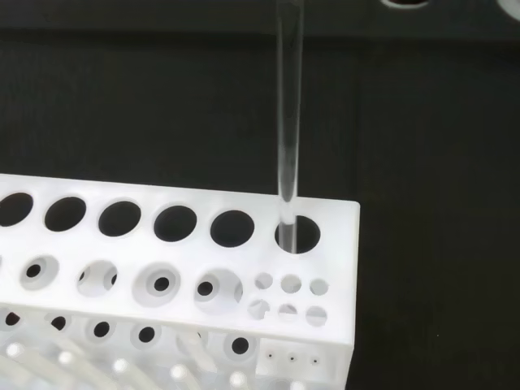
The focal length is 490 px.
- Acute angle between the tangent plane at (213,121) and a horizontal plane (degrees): 0
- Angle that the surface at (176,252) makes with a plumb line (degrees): 88
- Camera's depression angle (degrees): 56
